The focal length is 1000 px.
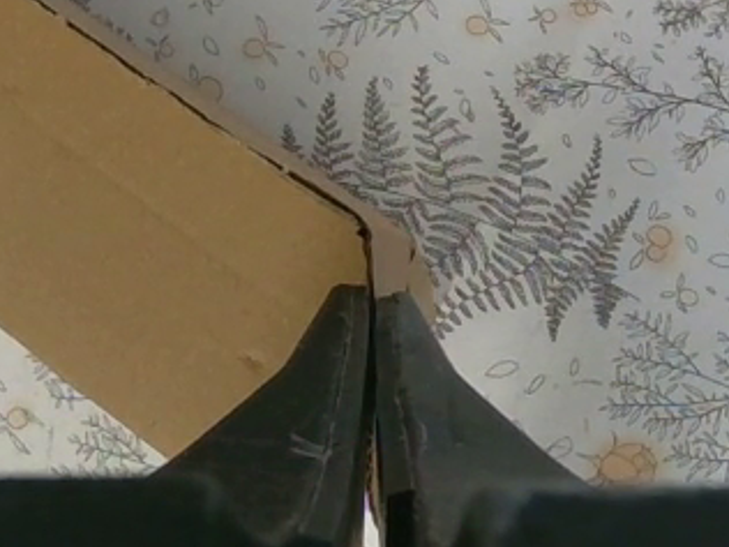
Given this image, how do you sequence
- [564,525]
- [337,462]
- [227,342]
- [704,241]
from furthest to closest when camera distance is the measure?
[704,241] > [227,342] > [337,462] > [564,525]

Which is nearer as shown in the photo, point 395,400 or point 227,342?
point 395,400

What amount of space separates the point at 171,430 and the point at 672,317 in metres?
0.227

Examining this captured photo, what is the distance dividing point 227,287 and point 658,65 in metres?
0.241

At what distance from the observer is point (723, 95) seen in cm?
37.0

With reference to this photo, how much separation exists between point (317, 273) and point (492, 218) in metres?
0.196

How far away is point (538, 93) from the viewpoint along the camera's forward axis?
37.8 centimetres

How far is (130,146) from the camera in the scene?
0.659 feet

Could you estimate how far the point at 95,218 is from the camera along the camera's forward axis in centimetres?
20.2

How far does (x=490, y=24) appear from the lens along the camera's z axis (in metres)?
0.382

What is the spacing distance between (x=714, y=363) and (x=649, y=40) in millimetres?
123

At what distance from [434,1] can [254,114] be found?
0.084 metres

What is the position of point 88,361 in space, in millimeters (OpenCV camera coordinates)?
(-54, 17, 200)

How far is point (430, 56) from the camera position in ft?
1.259

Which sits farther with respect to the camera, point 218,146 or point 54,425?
point 54,425

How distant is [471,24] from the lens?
38.3cm

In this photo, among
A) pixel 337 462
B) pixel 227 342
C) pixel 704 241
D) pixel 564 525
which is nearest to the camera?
pixel 564 525

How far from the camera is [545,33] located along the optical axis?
380 millimetres

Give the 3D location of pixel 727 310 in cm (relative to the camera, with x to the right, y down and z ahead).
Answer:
(13.3, 1.3, 36.3)

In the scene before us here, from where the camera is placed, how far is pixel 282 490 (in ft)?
0.254

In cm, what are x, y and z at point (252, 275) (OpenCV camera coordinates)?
(-2.1, 0.0, 19.4)

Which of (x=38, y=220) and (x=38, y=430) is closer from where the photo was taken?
(x=38, y=220)

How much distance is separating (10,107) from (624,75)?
24.5cm
